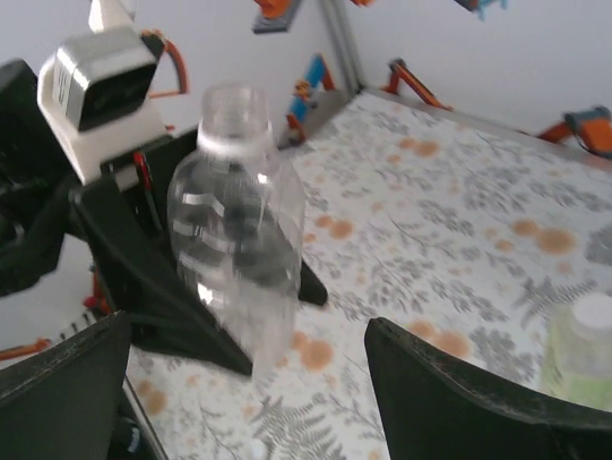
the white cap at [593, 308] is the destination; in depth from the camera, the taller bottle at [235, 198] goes farther
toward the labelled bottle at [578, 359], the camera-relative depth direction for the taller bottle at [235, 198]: farther
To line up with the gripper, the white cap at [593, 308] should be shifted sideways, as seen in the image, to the left.
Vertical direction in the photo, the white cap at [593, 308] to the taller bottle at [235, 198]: up.
